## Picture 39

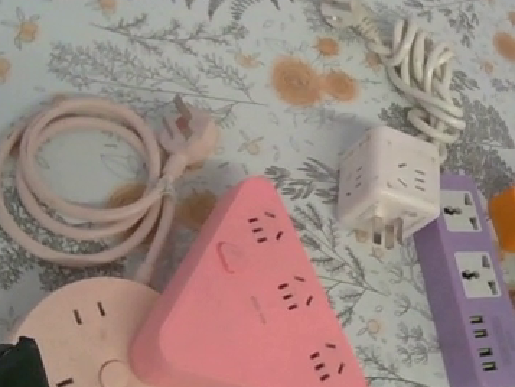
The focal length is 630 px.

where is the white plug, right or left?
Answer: Right
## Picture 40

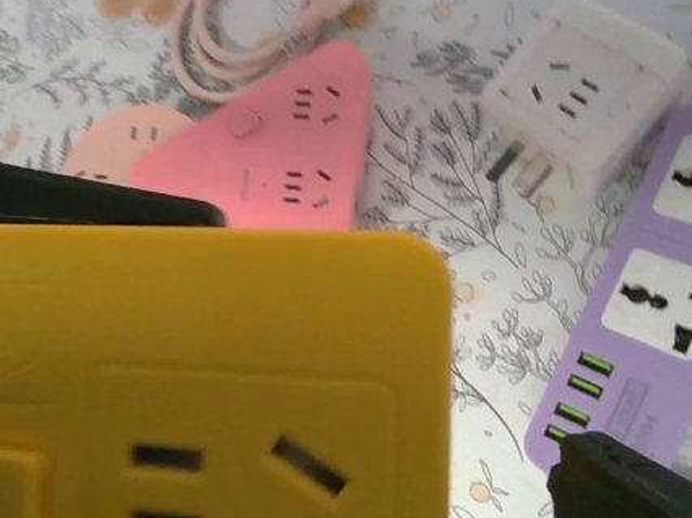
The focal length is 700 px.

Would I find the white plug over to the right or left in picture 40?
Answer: Right
